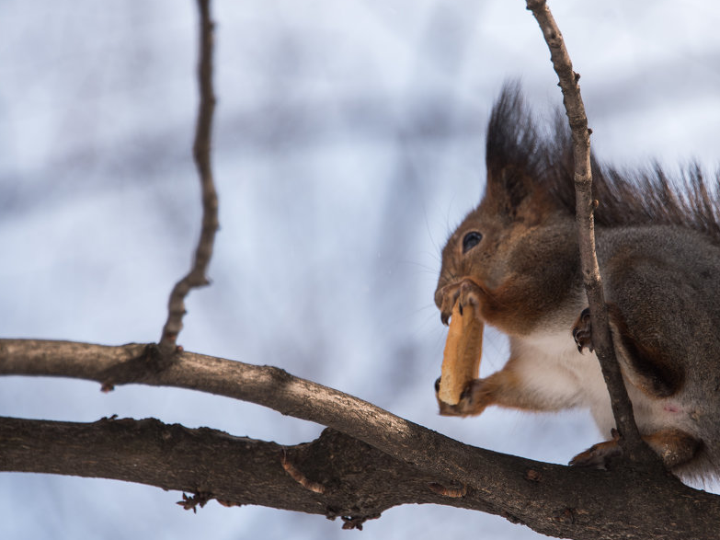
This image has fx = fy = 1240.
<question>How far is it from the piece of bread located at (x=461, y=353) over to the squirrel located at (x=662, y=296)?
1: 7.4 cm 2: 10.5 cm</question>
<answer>2</answer>
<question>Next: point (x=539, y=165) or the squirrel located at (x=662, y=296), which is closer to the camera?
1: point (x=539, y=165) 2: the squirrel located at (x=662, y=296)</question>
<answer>2</answer>
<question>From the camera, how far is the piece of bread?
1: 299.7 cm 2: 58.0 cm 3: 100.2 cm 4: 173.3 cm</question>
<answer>2</answer>
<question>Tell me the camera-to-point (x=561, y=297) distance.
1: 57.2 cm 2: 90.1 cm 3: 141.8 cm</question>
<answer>1</answer>
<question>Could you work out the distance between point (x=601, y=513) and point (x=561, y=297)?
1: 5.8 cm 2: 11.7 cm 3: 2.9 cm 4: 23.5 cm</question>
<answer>2</answer>
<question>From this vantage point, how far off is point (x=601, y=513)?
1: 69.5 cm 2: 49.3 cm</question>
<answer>2</answer>
